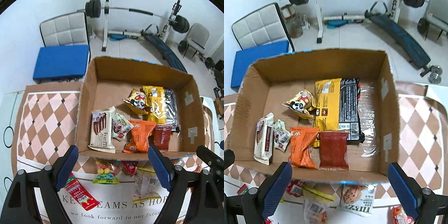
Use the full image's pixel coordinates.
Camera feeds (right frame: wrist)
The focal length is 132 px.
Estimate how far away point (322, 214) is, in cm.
22.7
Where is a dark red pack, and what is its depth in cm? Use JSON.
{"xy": [334, 151], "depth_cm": 26.5}
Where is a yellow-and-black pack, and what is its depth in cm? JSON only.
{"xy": [338, 104], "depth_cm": 27.8}
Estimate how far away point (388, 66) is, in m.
0.228
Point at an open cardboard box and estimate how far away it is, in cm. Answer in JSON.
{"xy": [391, 115], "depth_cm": 22.4}
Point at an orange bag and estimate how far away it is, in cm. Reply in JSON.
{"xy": [302, 147], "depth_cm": 25.4}
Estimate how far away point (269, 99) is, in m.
0.338
